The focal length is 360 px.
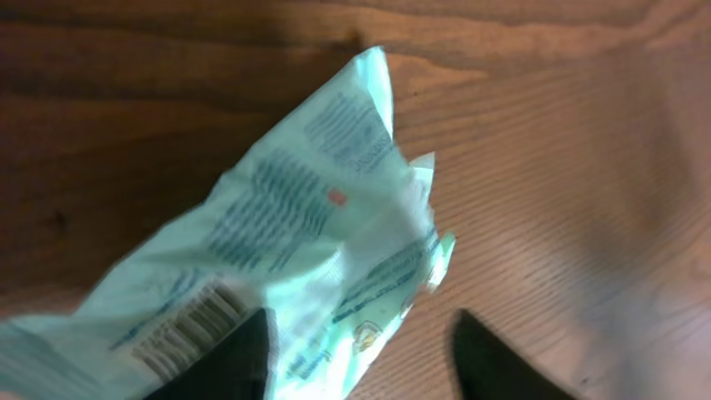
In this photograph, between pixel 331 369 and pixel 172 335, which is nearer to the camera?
pixel 172 335

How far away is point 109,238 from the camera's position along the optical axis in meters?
0.100

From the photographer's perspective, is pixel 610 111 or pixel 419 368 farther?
pixel 610 111

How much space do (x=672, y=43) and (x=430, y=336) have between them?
24.6cm

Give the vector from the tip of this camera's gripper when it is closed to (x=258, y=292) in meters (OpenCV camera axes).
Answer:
(-0.026, -0.009, 0.002)

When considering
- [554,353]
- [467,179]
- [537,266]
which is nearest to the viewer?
[467,179]

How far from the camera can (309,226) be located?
108 millimetres

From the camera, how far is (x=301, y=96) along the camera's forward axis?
120mm

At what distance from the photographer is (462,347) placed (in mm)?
79

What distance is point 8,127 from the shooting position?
8.6 cm

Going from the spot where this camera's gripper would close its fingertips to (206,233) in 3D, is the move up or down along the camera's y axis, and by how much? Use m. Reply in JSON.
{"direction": "up", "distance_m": 0.024}

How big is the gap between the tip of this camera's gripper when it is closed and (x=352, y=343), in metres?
0.023

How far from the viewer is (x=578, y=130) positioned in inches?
7.81

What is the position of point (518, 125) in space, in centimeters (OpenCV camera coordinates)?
(7.7, -3.7, 17.4)

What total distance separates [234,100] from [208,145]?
1.6 cm

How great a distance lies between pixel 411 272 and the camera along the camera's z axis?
0.380 ft

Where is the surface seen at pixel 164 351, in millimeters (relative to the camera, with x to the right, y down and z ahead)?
(-46, 36, 86)

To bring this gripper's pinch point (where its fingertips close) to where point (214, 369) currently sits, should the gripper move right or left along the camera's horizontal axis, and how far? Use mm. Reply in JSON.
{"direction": "left", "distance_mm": 24}

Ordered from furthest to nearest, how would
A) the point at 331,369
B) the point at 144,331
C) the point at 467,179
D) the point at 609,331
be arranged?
the point at 609,331, the point at 467,179, the point at 331,369, the point at 144,331

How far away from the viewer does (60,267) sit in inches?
3.78

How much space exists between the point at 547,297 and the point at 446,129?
130 mm

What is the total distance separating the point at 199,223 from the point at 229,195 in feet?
0.038

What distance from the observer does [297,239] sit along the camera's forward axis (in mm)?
106

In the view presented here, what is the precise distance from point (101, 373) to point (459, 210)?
0.138 metres

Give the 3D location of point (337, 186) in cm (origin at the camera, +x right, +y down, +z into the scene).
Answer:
(-0.6, -0.4, 10.9)

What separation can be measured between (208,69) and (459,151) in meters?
0.104
